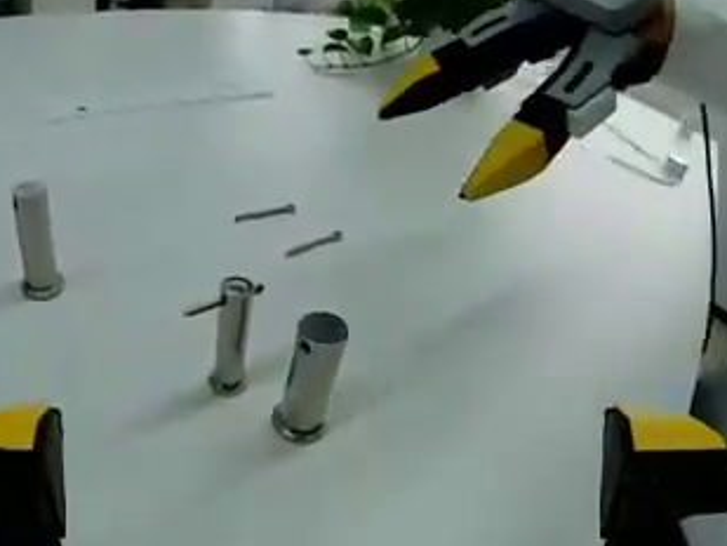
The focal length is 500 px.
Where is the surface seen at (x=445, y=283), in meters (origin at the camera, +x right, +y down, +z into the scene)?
(0.059, 0.008, 0.354)

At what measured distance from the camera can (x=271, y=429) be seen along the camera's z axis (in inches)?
8.72

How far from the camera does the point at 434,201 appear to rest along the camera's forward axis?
1.504 feet

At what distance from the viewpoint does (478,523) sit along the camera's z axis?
0.204 metres

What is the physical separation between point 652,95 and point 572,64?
226.7 cm

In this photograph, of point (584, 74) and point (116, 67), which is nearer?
point (584, 74)

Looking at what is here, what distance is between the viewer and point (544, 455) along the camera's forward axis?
0.245 m

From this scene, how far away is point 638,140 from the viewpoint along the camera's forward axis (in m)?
1.003

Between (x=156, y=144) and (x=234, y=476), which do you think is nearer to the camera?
(x=234, y=476)

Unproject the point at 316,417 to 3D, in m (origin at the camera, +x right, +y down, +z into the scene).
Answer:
(-0.020, 0.065, 0.217)

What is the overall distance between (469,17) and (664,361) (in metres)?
0.663

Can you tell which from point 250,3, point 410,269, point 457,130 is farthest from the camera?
point 250,3

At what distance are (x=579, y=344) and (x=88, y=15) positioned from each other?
104.3 cm

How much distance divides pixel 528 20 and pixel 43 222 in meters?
0.296

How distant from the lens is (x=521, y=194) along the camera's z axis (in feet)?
1.747

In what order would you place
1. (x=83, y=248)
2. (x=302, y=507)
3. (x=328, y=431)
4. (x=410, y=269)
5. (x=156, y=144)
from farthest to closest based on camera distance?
(x=156, y=144) → (x=410, y=269) → (x=83, y=248) → (x=328, y=431) → (x=302, y=507)

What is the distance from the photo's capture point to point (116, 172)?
362 mm

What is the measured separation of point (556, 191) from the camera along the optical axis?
56.8cm

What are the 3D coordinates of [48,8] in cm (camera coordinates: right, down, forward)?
(-176.9, -143.2, 207.9)

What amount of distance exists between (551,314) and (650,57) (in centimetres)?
19.5

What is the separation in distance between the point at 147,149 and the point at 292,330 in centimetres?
24.4

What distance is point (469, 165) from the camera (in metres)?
0.564

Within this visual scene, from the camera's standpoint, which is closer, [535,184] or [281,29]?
[535,184]
